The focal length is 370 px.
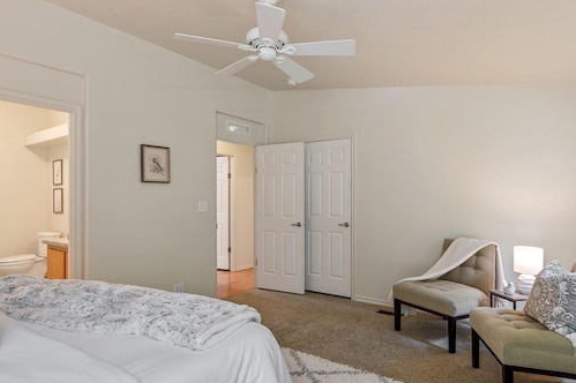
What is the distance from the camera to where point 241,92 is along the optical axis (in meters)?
4.52

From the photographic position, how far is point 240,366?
1.40 m

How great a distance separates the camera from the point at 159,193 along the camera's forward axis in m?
3.61

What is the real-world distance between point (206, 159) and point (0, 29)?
193cm

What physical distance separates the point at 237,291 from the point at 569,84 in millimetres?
4339

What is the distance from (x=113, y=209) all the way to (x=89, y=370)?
2352mm

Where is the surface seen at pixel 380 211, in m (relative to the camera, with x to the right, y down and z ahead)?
(1.09, 0.24, 4.28)

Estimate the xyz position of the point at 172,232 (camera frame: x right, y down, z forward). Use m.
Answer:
(-1.13, 0.41, 3.72)

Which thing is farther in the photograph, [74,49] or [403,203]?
[403,203]

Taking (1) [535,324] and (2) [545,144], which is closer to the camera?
(1) [535,324]

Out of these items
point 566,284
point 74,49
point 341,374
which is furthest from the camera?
point 74,49

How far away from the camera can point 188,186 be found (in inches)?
153

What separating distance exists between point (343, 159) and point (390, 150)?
0.59 metres

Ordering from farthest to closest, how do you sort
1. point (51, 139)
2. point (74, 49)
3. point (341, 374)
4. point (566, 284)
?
point (51, 139) > point (74, 49) > point (341, 374) > point (566, 284)

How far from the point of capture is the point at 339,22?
2685mm

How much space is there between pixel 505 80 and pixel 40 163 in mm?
5517

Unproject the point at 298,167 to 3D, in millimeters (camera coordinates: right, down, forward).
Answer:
(140, -297, 4670)

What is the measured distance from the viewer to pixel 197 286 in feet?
12.9

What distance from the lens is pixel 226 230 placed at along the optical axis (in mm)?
6080

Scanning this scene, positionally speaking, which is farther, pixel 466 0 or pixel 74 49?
pixel 74 49

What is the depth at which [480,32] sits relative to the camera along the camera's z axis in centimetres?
263

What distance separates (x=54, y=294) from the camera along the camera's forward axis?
1.89 m

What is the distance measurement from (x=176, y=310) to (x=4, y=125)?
4269mm
